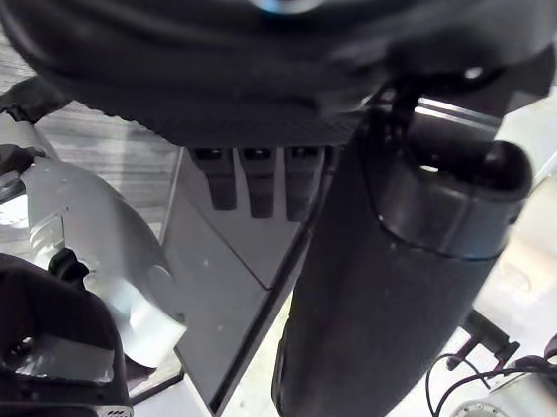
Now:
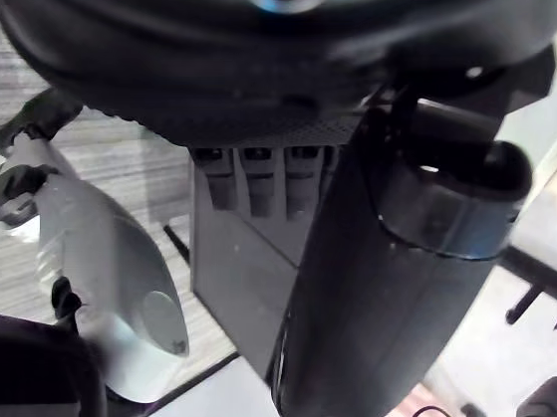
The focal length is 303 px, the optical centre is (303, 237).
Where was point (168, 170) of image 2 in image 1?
[146, 175]
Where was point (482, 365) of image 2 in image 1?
[423, 410]
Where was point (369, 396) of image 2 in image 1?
on the gripper
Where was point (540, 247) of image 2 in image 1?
[482, 301]
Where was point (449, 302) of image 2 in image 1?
on the gripper
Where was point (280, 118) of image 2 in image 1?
on the gripper
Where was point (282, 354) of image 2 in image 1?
on the gripper
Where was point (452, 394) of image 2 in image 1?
out of view
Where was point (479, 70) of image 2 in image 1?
on the gripper
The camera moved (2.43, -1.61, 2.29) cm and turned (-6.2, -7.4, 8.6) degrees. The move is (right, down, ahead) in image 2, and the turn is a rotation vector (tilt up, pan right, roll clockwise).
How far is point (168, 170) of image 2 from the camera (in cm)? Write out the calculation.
Match in image 1: (146, 175)
Lens distortion: small
With the camera's turn undone = (146, 175) rotated by (6.2, 7.4, -8.6) degrees = (180, 166)
Shift in x = 180 − 168 = 12 px
Pixels from centre = 180 − 303 = -123 px
Depth = (focal length × move right − pixels from centre × move ahead) ÷ shift = (303 × 2.43 − (-123) × 2.29) ÷ 12 = (736.29 − (-281.67)) ÷ 12 = 1017.96 ÷ 12 = 84.8 cm
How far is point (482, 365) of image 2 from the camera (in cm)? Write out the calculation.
Match in image 1: (423, 410)
Lens distortion: small
With the camera's turn undone = (423, 410) rotated by (6.2, 7.4, -8.6) degrees = (486, 356)
Shift in y = 356 − 365 = -9 px, too small to triangulate
Estimated depth ≈ 80.9 cm
